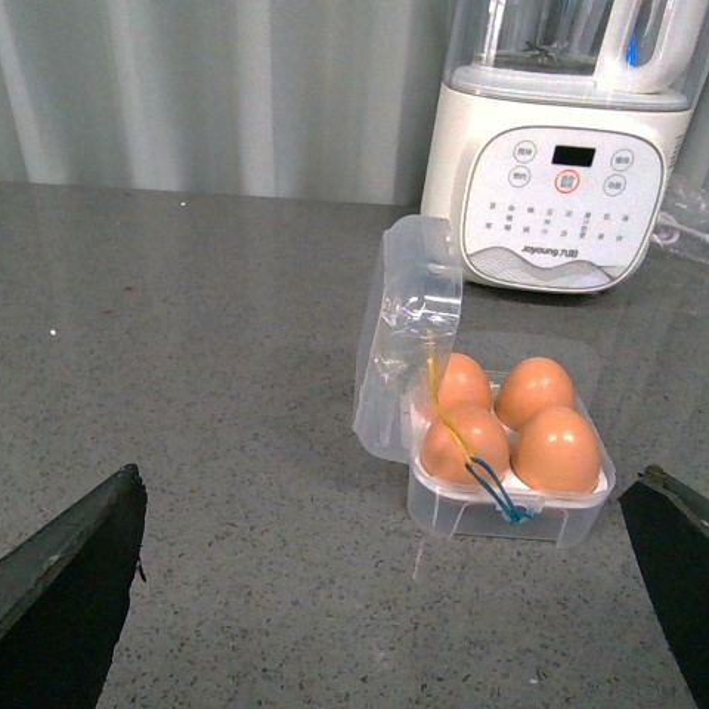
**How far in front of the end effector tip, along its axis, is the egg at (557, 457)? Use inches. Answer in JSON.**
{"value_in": 5.4}

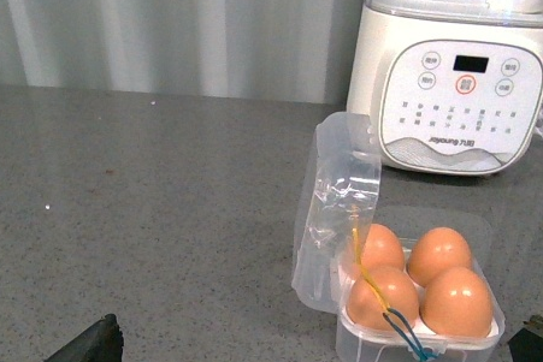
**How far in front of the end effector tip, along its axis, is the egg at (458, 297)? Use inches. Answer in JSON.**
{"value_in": 5.6}

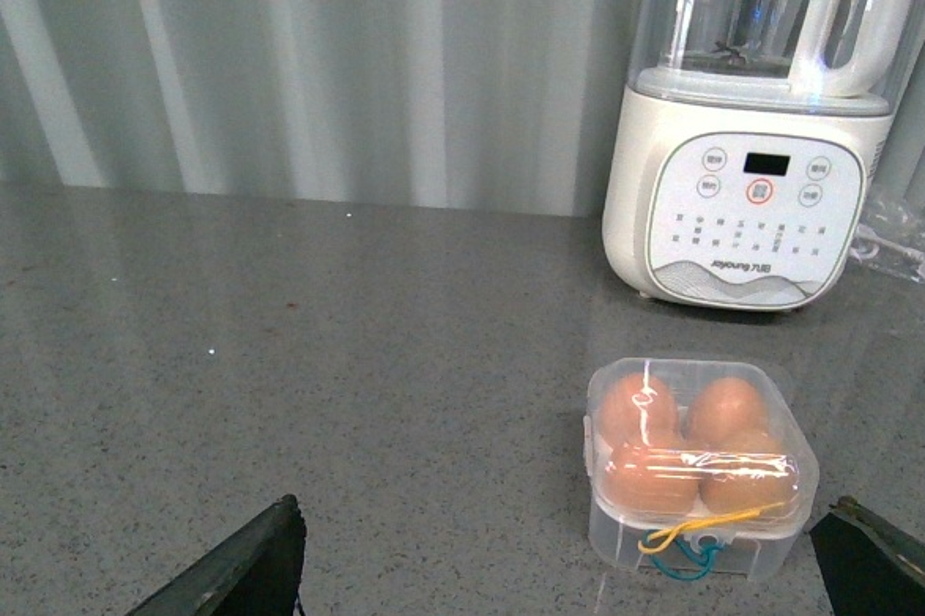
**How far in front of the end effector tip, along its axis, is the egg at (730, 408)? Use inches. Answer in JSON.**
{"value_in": 7.5}

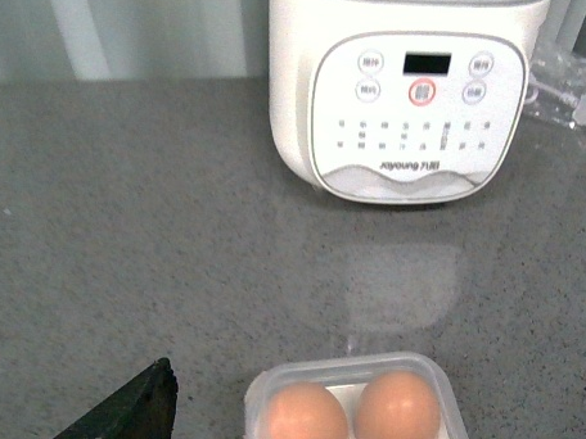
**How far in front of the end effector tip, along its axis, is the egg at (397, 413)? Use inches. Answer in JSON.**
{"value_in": 3.6}

